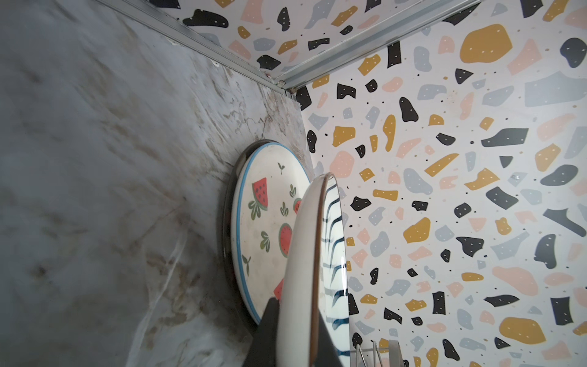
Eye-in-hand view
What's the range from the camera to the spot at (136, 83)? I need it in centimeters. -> Maybe 15 centimeters.
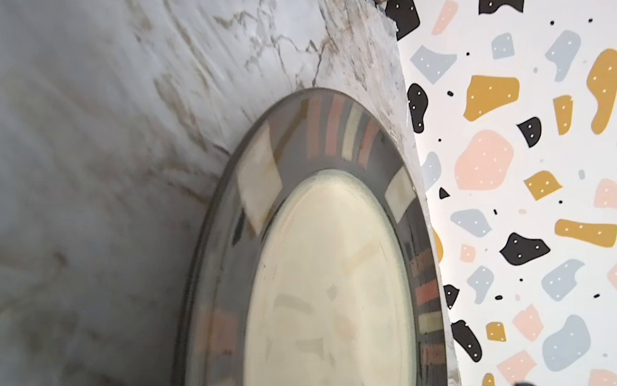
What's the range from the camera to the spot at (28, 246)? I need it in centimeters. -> Maybe 9 centimeters.
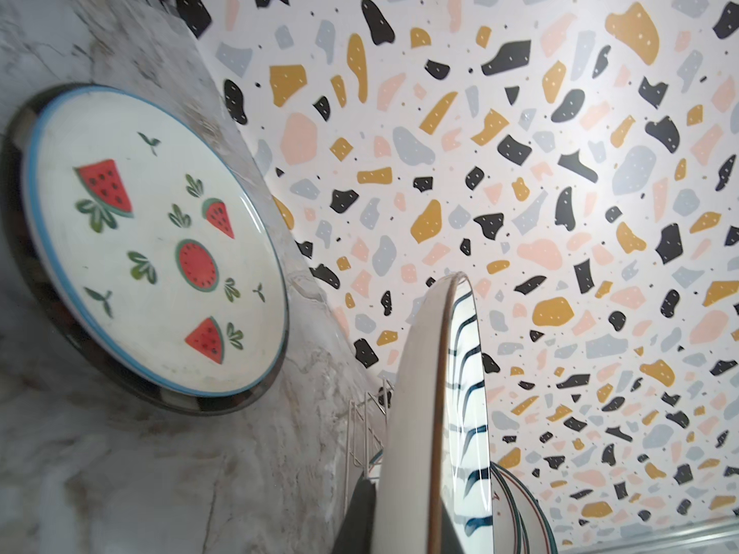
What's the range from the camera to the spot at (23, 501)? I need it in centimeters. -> Maybe 15 centimeters.
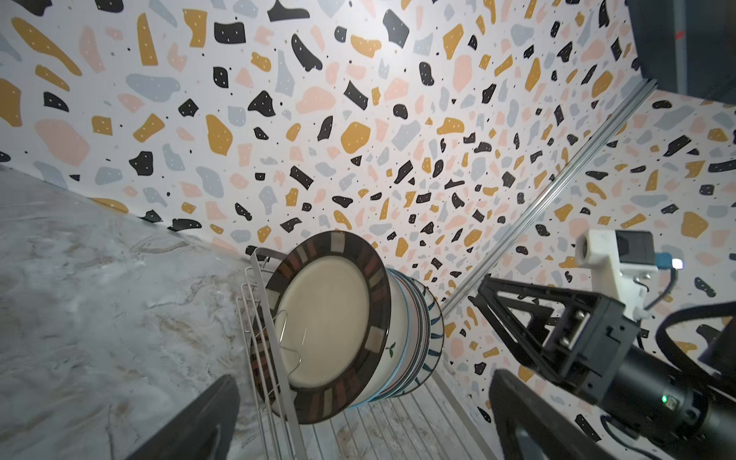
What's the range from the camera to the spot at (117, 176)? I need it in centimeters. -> Maybe 43 centimeters.
